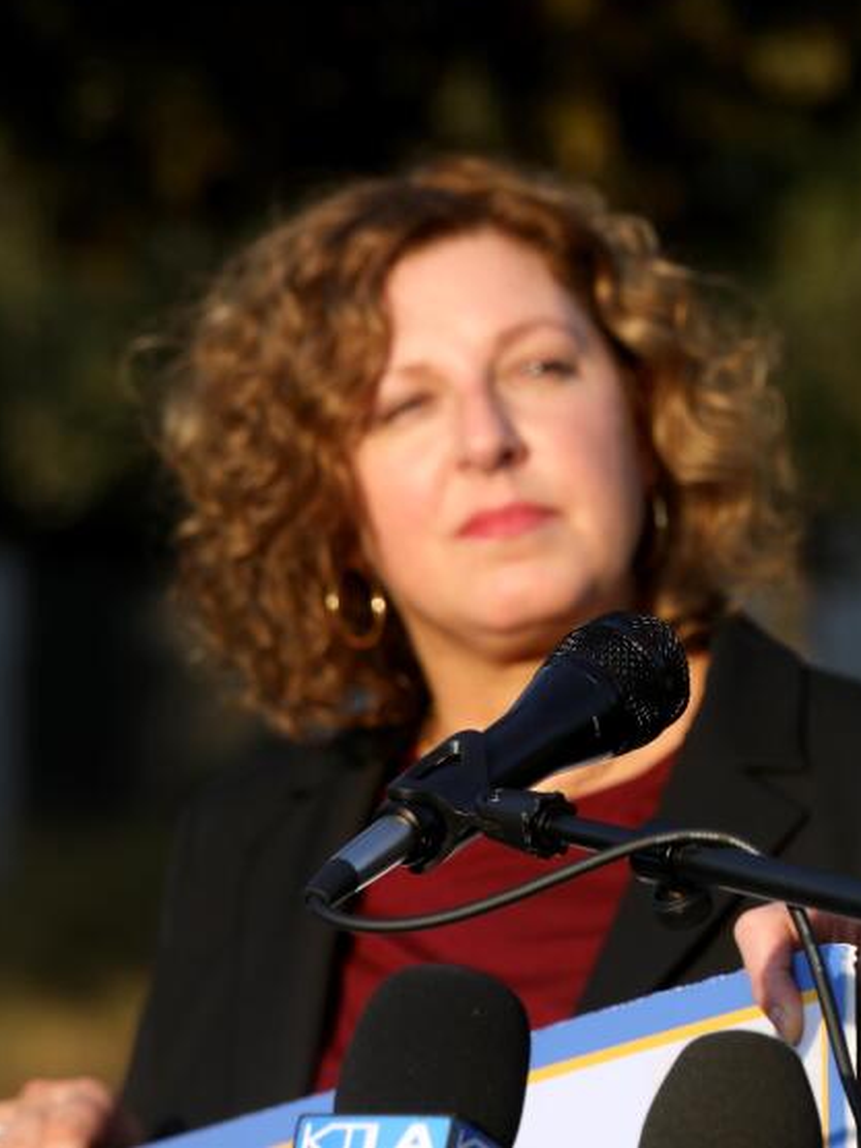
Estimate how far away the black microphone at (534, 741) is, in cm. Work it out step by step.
Opposite edges: (307, 888), (689, 672)
Actual size across the line of sight ≈ 33.7 cm
Apparent size = √((689 - 307)² + (888 - 672)²) = 439 px
Focal length ≈ 6180 px
Depth = focal length · actual size / apparent size = 6180 · 33.7 / 439 = 474.4 cm
